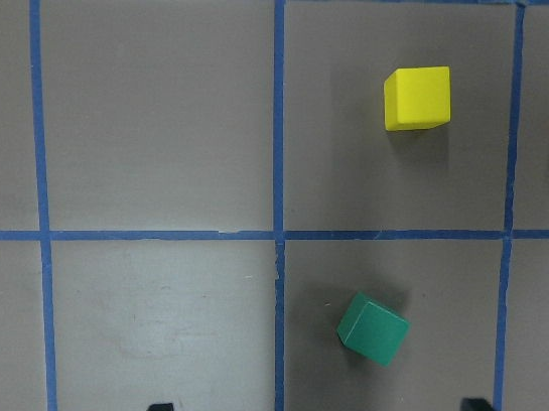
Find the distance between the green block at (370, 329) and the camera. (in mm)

I'd say 448 millimetres.

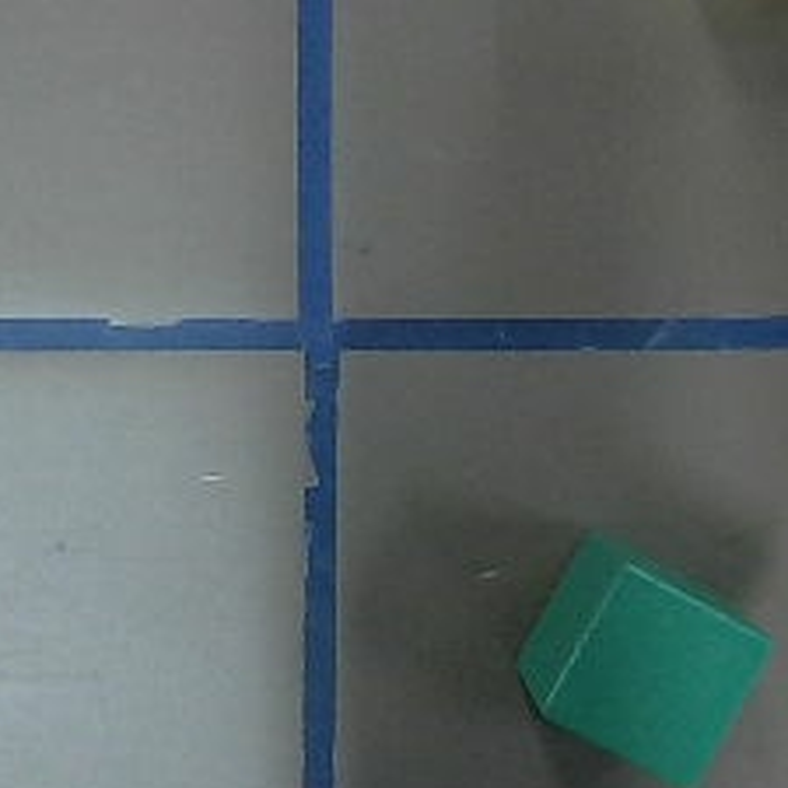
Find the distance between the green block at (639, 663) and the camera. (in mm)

I'd say 450 millimetres.

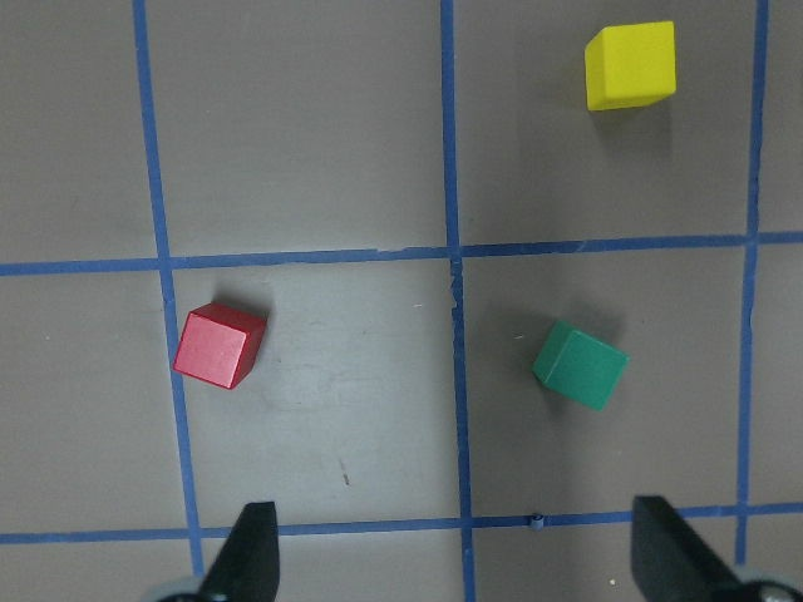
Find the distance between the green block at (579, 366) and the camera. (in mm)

I'd say 438 millimetres.

